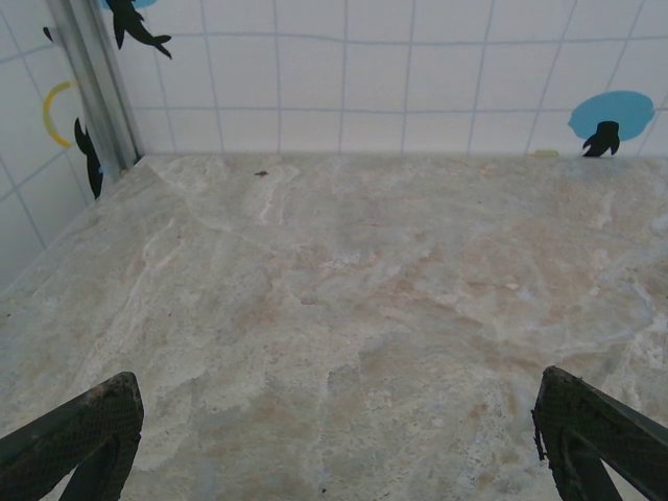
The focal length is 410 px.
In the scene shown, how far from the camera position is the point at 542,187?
15.44 inches

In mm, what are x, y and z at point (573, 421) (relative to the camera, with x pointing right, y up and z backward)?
(48, -33, -80)

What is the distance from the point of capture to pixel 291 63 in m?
0.44

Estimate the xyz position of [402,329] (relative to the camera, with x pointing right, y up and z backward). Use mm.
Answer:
(43, -48, -253)

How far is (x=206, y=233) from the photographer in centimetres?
34.0

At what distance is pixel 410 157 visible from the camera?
44.9 centimetres

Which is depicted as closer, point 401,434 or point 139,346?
point 401,434

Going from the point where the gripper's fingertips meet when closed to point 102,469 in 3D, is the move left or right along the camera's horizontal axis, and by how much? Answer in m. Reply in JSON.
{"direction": "left", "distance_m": 0.048}

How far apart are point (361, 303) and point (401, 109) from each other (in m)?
0.28

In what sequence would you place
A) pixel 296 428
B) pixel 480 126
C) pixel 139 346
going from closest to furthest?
pixel 296 428 → pixel 139 346 → pixel 480 126

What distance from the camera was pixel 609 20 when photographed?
0.40 m

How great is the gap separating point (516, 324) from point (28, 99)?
1.471 feet

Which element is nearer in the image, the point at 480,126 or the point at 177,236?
the point at 177,236

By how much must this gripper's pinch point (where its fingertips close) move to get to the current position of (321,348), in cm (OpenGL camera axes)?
(-0.8, -2.4, -14.8)

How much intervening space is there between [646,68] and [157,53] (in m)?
0.53

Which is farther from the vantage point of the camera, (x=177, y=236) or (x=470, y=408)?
(x=177, y=236)

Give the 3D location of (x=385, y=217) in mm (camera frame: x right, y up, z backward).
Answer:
(46, 30, -354)

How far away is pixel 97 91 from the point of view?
0.44 metres

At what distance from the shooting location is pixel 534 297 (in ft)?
0.90

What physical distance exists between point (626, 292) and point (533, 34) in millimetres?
287

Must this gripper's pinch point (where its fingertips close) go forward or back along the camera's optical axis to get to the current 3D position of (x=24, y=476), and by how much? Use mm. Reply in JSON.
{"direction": "back", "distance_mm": 35}

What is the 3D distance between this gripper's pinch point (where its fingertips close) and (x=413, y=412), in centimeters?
13.0

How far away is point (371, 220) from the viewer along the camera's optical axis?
0.35 meters

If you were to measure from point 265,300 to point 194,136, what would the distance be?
31.0cm

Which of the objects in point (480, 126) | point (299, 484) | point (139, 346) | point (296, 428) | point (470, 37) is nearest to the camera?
point (299, 484)

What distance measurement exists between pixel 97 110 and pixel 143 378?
0.35 meters

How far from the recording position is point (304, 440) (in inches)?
7.79
